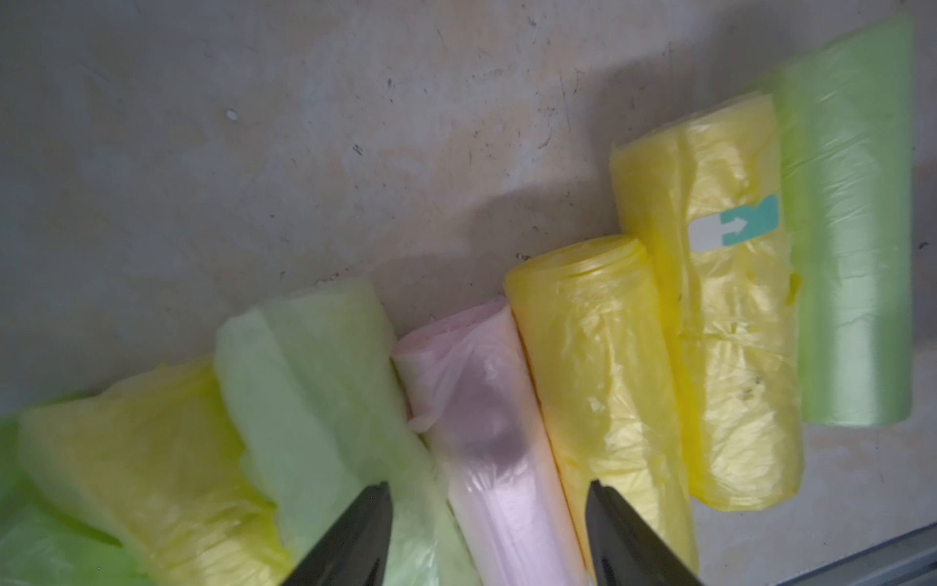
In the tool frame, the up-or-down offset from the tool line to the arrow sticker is 6.3 cm up.
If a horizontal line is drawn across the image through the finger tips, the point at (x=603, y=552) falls below it.
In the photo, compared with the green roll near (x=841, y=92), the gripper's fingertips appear lower.
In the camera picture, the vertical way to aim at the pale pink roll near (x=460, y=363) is up.
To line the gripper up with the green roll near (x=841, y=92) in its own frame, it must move 9.8 cm up.
